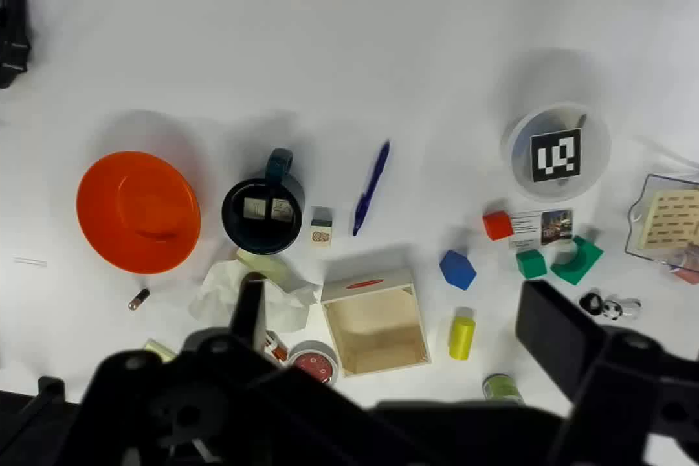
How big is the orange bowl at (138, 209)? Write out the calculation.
Actual span ≈ 18.3 cm
Edges: (102, 158), (174, 267)
Apparent span = √((174 − 102)² + (267 − 158)²) = 131 px
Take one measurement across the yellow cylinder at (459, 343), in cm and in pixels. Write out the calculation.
Actual span ≈ 6.6 cm
Edges: (457, 359), (465, 317)
Apparent span = √((465 − 457)² + (359 − 317)²) = 43 px
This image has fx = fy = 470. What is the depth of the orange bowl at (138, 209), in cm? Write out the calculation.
Depth = focal length × actual span / apparent span = 470 × 18.3 / 131 = 65.7 cm
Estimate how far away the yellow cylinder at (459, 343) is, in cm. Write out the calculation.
Depth = focal length × actual span / apparent span = 470 × 6.6 / 43 = 72.1 cm
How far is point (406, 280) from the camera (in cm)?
66.0
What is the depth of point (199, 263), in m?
0.745
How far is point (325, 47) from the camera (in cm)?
61.5
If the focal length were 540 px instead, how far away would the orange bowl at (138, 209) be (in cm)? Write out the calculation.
Depth = focal length × actual span / apparent span = 540 × 18.3 / 131 = 75.4 cm
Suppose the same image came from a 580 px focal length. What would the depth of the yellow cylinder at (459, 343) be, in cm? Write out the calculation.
Depth = focal length × actual span / apparent span = 580 × 6.6 / 43 = 89.0 cm
